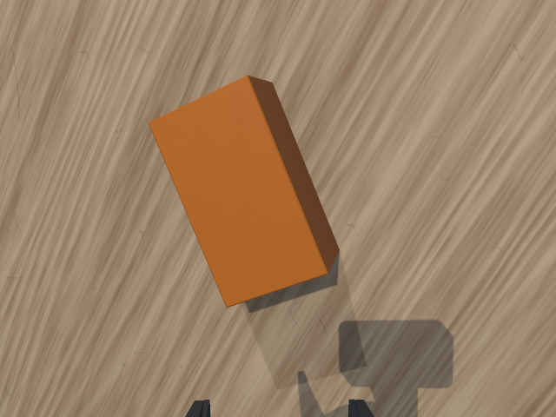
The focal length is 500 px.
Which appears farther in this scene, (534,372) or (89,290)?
(89,290)

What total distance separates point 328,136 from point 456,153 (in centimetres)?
6.7

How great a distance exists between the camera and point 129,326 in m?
0.33

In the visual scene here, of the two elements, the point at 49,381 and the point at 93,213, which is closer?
the point at 93,213

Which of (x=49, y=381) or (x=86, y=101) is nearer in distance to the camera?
(x=86, y=101)

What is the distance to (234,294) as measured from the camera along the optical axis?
0.25 m

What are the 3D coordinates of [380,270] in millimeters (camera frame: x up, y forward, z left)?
(-35, 282, -58)

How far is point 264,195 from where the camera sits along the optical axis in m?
0.24

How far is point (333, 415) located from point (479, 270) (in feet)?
0.40

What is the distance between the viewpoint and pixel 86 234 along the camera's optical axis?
323mm

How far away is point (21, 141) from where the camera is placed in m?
0.32

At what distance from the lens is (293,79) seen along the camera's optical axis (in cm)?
27.6

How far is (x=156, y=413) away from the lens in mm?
333

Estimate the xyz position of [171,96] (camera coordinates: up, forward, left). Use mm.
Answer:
(65, 294, 62)

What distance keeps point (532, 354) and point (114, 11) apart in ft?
0.99

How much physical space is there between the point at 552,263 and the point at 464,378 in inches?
3.11

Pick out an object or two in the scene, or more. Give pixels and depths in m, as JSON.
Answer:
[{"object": "block", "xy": [246, 190], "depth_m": 0.242}]

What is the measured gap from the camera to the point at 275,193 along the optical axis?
9.40 inches
